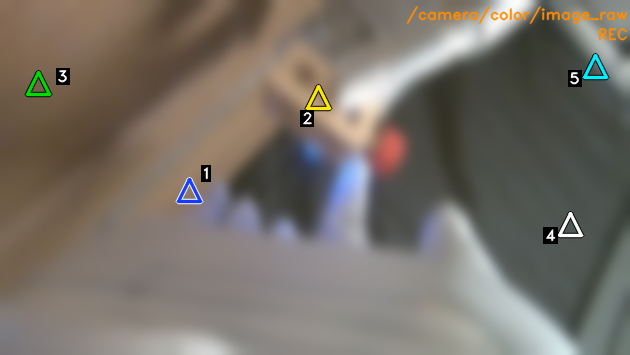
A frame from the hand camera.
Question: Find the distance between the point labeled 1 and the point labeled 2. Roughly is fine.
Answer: Looks like 30 cm.

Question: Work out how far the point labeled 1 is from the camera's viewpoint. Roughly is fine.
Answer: Depth: 39 cm.

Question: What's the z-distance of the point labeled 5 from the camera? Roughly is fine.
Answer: About 84 cm.

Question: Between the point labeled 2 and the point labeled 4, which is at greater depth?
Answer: That's the point labeled 4.

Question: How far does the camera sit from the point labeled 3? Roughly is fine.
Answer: It's about 13 cm away.

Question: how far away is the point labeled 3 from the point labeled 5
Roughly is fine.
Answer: About 120 cm, straight-line.

